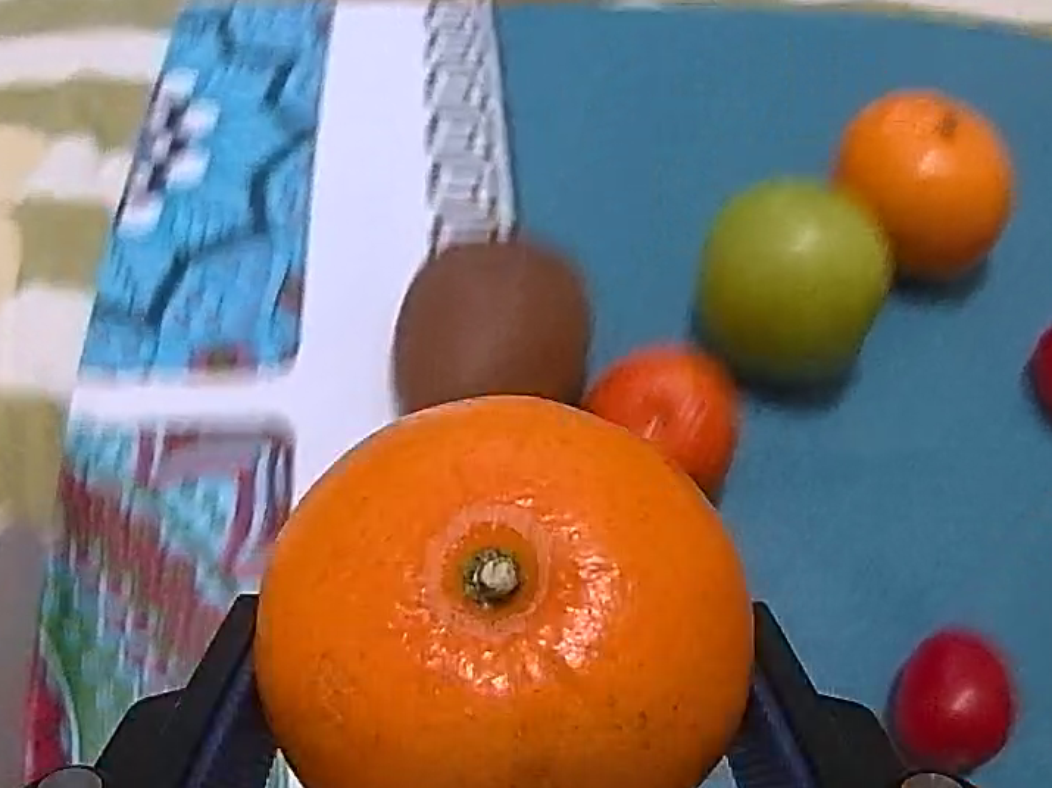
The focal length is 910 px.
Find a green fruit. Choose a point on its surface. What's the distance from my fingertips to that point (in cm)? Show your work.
Where the fingertips would meet: pixel (504, 622), depth: about 13.1 cm
Green fruit: pixel (792, 271), depth: about 21.6 cm
Ahead = object depth - fingertip depth = 21.6 - 13.1 = 8.5 cm
Right of the fingertips: about 7.1 cm
Down from the fingertips: about -6.3 cm
Straight-line distance = sqrt(ahead^2 + right^2 + down^2) = sqrt(8.5^2 + 7.1^2 + (-6.3)^2) = 12.7 cm
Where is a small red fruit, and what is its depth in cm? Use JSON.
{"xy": [955, 703], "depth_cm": 17.6}
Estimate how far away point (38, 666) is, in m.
0.19
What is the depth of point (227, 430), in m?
0.23
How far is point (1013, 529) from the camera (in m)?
0.23
